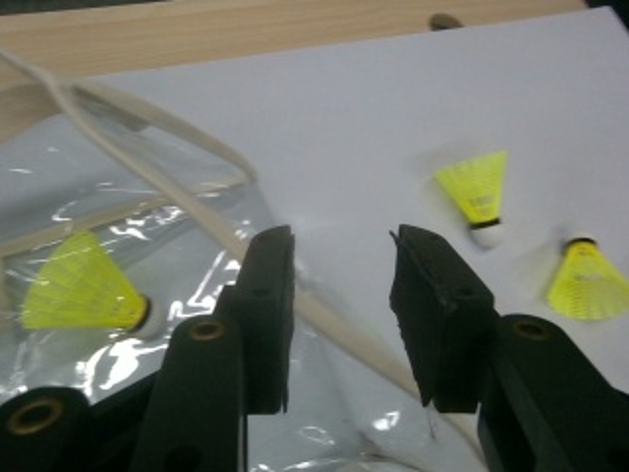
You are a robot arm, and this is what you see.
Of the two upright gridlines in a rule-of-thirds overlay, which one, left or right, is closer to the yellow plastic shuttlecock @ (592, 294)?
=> Right.
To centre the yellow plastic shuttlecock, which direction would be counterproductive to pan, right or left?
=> Left.
